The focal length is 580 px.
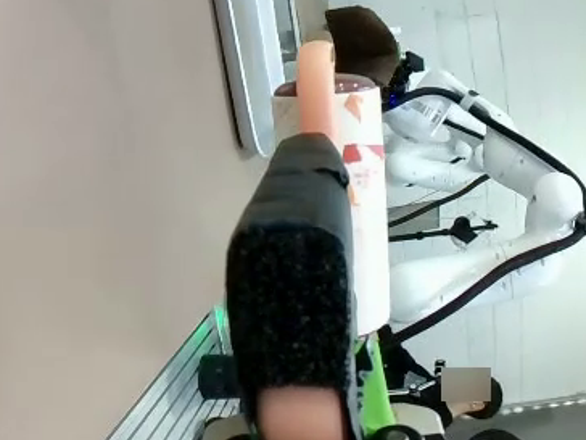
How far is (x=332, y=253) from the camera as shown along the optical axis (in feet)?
0.279

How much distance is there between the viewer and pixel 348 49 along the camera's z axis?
41.98 inches

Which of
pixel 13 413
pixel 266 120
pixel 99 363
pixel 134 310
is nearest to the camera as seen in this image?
pixel 13 413

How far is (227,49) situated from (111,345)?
0.506m

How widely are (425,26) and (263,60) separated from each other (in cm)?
334.9

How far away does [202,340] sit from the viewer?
61.5 centimetres

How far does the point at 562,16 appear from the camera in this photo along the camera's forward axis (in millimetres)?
3708

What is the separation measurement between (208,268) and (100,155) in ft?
0.805

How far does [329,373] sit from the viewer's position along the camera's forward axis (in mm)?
90

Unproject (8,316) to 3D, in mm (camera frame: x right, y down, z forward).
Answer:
(-169, 57, 314)

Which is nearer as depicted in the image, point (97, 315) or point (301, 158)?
point (301, 158)

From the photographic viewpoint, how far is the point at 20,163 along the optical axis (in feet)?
1.118

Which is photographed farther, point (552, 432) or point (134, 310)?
point (552, 432)

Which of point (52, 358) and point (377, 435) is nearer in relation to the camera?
point (377, 435)

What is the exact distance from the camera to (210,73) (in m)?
0.733

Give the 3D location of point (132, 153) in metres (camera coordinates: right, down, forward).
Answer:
(-0.142, -0.059, 0.501)

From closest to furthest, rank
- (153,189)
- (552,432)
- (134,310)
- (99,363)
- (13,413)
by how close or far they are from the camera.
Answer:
(13,413), (99,363), (134,310), (153,189), (552,432)

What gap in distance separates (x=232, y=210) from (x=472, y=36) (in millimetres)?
3698

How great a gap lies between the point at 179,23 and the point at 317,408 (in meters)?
0.619

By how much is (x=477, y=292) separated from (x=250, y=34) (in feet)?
1.978

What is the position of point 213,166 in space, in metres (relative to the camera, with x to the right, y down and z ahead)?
(-0.099, -0.066, 0.713)

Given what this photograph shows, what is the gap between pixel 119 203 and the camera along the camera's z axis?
0.470 meters

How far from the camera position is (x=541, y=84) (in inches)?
151.89
